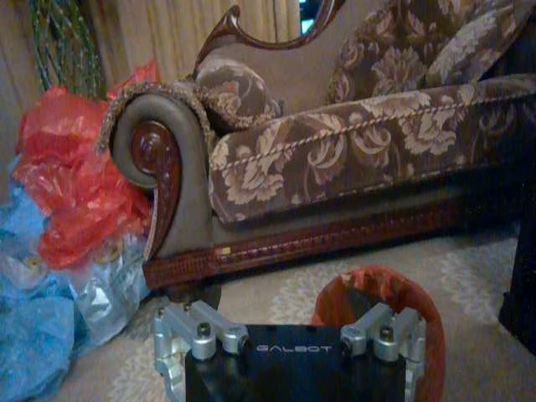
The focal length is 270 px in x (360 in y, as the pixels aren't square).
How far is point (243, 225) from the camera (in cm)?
102.0
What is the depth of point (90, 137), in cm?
112.9
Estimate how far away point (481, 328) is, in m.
0.791
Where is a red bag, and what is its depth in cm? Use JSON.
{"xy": [77, 186], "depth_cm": 104.7}
